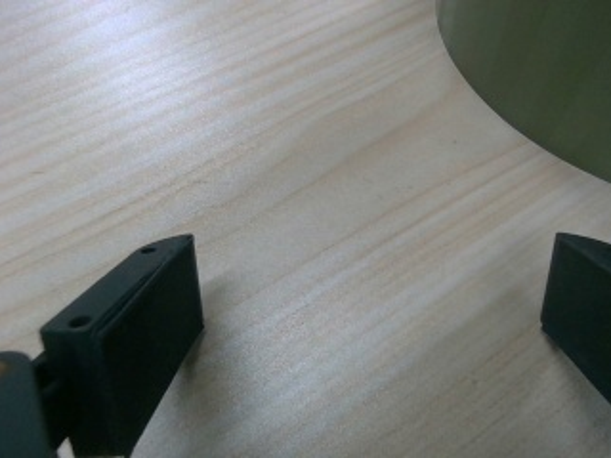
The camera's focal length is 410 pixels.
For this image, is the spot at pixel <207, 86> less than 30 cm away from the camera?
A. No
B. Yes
B. Yes
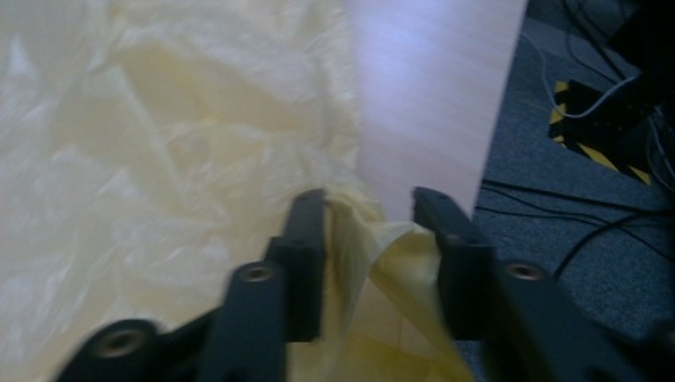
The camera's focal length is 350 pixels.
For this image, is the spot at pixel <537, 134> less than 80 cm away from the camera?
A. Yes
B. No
B. No
